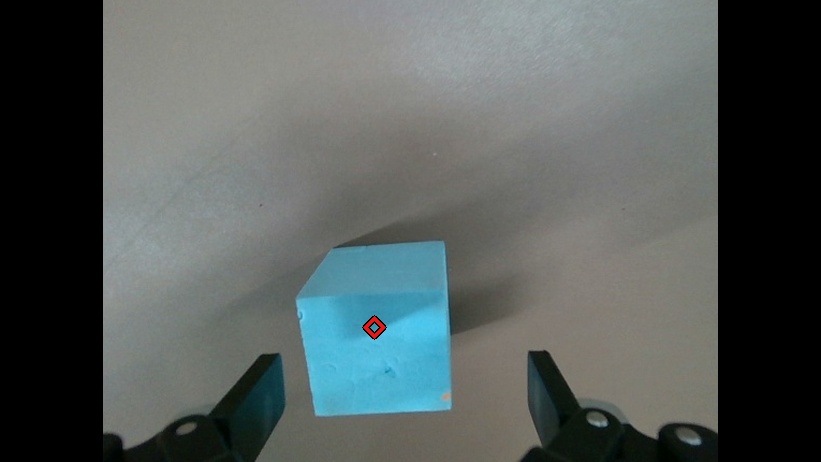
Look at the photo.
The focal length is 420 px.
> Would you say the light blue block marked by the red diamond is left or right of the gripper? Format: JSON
{"value": "left"}
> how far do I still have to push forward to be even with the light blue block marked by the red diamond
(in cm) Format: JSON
{"value_cm": 0.7}
